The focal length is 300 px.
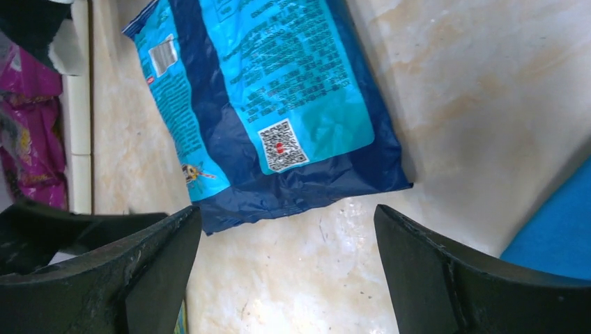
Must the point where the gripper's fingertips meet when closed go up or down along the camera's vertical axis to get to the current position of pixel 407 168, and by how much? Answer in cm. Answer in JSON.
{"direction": "up", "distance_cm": 2.1}

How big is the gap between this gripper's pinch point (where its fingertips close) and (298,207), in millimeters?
57

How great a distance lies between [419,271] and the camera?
9.7 cm

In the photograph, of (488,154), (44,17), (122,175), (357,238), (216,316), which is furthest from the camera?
(122,175)

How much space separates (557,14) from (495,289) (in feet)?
0.376

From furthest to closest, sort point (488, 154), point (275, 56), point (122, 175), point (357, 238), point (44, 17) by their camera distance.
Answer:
point (122, 175) > point (44, 17) > point (357, 238) > point (275, 56) > point (488, 154)

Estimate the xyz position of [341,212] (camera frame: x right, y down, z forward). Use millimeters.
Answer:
(30, 28, 195)

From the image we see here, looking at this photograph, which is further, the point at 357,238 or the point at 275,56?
the point at 357,238

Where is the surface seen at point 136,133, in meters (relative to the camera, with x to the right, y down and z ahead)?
(-0.195, -0.043, 0.369)

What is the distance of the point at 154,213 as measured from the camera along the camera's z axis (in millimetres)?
275

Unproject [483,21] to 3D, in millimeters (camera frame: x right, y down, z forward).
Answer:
(81, -63, 128)

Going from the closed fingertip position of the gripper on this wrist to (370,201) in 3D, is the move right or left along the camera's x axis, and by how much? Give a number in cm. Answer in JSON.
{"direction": "right", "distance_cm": 4.9}

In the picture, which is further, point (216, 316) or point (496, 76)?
point (216, 316)

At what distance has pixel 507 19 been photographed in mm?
123

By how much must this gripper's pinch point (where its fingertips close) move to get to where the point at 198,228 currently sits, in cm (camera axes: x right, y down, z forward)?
(-4.2, 0.8, -0.7)

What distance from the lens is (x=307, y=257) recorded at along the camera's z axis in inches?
8.78

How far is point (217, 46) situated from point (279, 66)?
0.050 m

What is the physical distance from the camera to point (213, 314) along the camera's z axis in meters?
0.335

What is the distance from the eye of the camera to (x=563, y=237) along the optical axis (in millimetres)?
121

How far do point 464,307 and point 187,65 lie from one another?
20.7 cm

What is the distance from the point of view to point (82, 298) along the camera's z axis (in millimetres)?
64

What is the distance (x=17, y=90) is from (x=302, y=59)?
46.8 centimetres

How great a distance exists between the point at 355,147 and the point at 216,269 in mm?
223

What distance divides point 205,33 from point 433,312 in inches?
7.51

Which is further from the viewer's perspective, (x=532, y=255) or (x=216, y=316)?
(x=216, y=316)

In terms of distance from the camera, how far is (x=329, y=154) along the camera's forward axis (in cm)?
16.5

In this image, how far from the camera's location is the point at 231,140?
0.645ft
